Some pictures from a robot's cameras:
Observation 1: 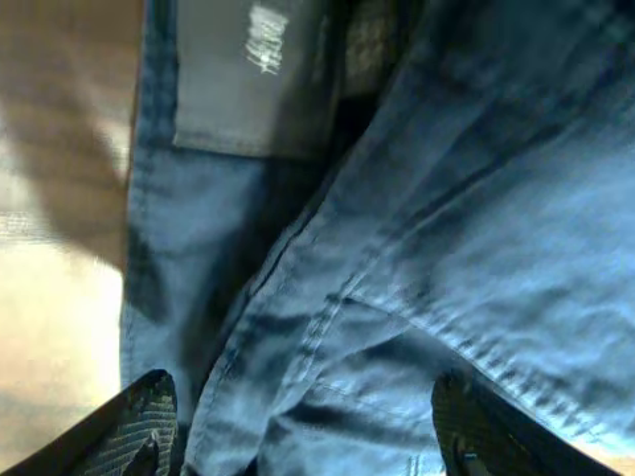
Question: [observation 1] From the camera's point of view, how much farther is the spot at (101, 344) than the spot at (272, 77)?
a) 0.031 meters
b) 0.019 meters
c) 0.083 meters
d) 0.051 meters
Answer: a

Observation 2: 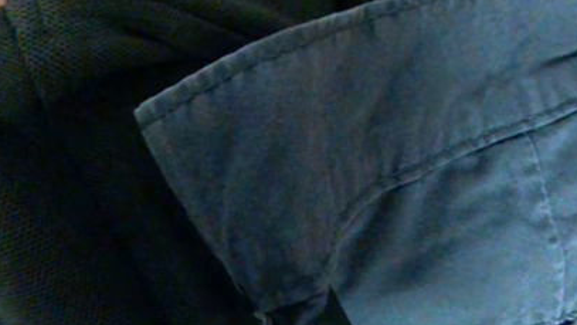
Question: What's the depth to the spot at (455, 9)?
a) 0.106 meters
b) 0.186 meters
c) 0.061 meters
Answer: a

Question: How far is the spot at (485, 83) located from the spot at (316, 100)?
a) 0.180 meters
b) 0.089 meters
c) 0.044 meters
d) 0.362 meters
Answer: c

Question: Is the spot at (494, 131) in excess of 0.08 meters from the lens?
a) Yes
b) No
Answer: a

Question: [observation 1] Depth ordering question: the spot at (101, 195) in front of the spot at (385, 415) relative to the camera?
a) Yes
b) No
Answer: a

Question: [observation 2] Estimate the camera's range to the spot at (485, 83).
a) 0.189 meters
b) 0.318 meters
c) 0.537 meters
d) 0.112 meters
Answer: d

